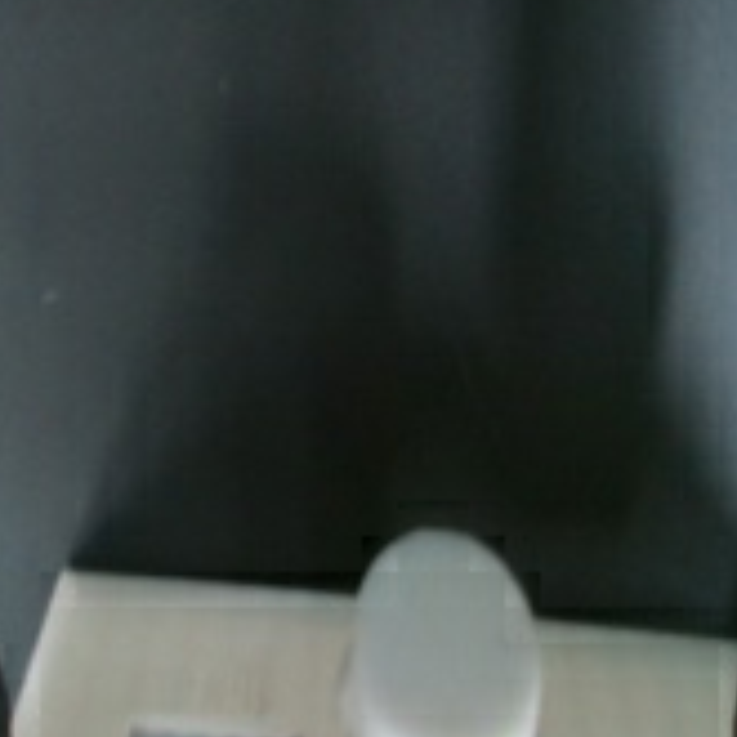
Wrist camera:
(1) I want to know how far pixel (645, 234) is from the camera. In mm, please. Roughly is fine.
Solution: 95 mm
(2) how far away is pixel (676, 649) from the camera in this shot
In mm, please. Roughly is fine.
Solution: 114 mm
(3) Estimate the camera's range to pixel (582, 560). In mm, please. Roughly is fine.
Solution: 111 mm
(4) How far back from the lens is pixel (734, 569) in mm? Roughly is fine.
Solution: 111 mm
